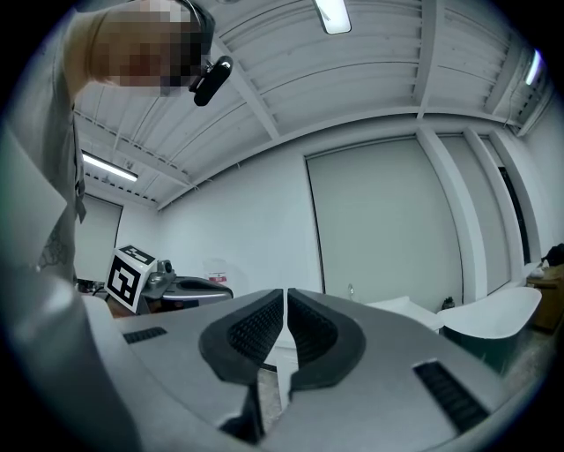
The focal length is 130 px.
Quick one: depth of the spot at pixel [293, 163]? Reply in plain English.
The spot at pixel [293, 163] has a depth from the camera of 148.4 centimetres.
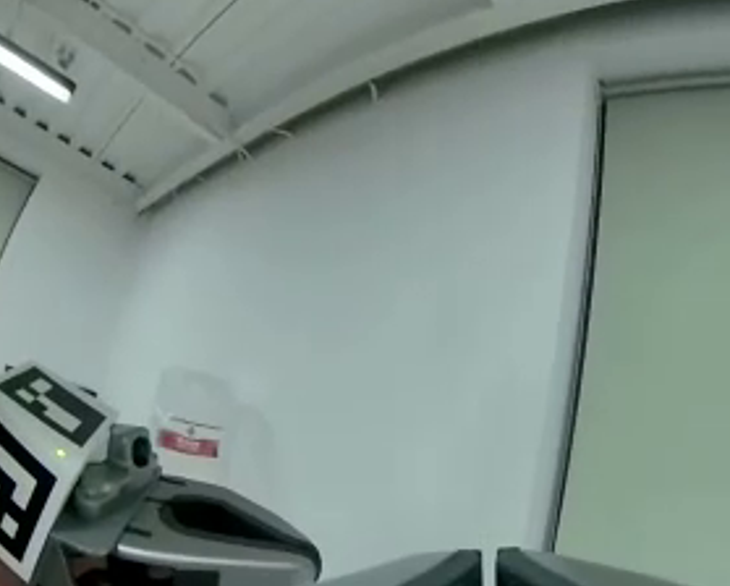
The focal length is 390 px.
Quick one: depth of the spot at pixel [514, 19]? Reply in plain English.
The spot at pixel [514, 19] has a depth from the camera of 118.9 centimetres.
